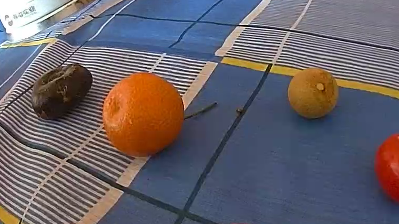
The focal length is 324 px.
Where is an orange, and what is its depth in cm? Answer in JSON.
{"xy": [142, 113], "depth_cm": 14.0}
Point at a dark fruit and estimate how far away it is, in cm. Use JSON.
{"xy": [61, 97], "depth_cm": 17.5}
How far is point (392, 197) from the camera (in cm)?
12.5
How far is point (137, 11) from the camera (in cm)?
27.9
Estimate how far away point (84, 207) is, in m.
0.141
